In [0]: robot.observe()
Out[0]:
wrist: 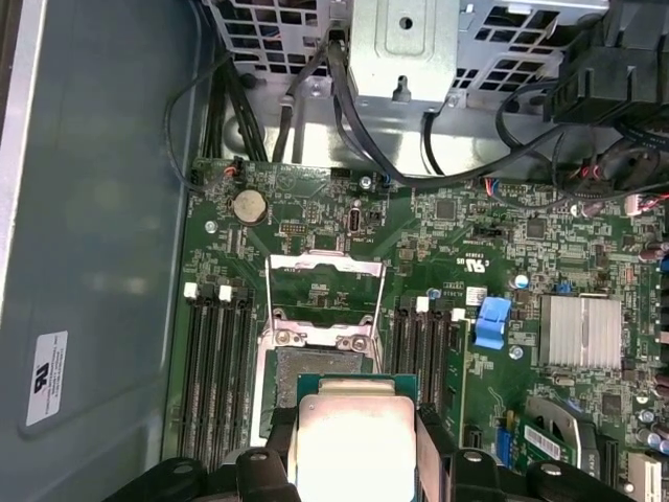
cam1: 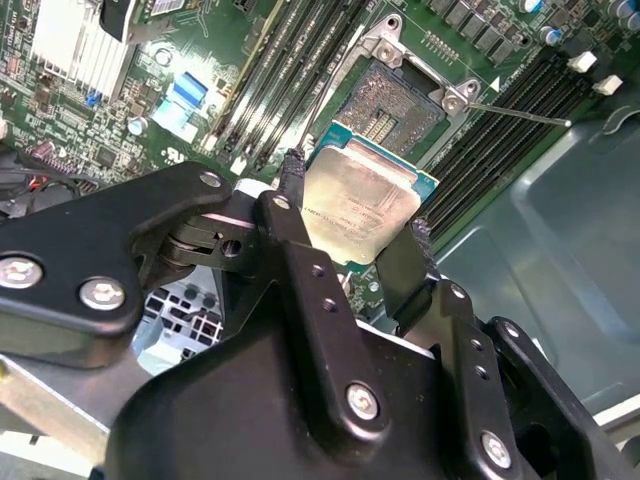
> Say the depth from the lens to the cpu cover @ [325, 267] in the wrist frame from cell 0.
~10.0 inches
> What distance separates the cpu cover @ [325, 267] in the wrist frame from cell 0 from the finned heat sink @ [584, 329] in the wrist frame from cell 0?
~6.3 inches
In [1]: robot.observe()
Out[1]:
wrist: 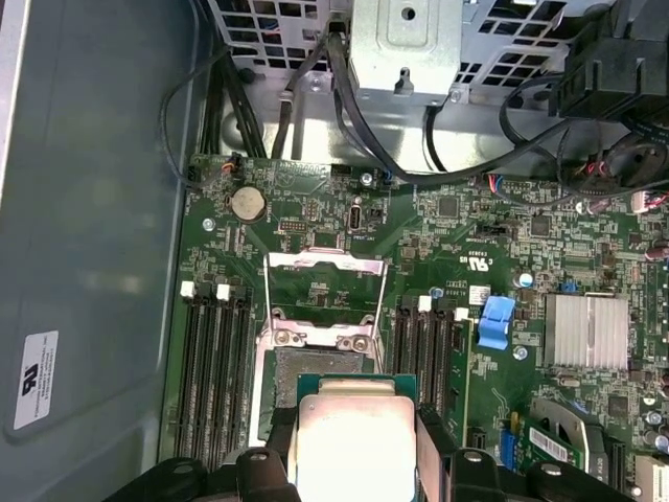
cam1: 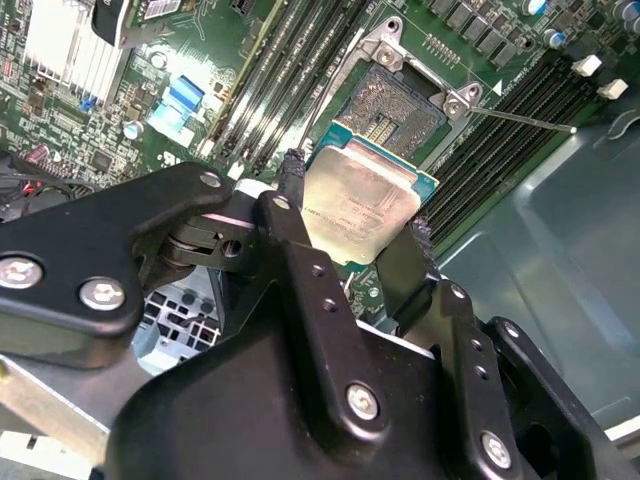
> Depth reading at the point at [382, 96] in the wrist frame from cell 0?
~7.3 inches
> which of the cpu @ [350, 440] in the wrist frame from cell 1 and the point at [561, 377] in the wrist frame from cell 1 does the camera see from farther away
the point at [561, 377] in the wrist frame from cell 1
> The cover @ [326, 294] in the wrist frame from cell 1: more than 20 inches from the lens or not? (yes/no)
no
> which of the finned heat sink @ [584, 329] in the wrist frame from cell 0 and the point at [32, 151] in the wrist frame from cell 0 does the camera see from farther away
the finned heat sink @ [584, 329] in the wrist frame from cell 0
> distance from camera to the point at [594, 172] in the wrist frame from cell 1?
~9.7 inches
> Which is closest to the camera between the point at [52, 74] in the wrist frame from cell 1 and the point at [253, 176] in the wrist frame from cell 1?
the point at [52, 74] in the wrist frame from cell 1
